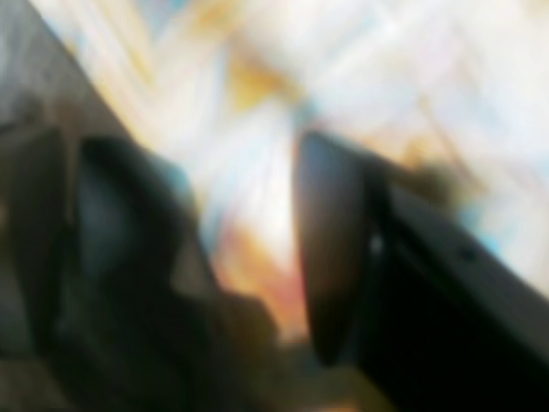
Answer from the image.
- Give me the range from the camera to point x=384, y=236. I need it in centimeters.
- 8.6 cm
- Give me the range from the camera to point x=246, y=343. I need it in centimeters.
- 10.6 cm
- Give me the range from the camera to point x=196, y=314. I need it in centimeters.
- 10.6 cm
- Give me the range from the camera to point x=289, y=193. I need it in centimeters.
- 10.5 cm
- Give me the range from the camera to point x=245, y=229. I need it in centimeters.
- 10.5 cm
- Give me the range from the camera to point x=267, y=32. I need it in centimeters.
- 11.2 cm
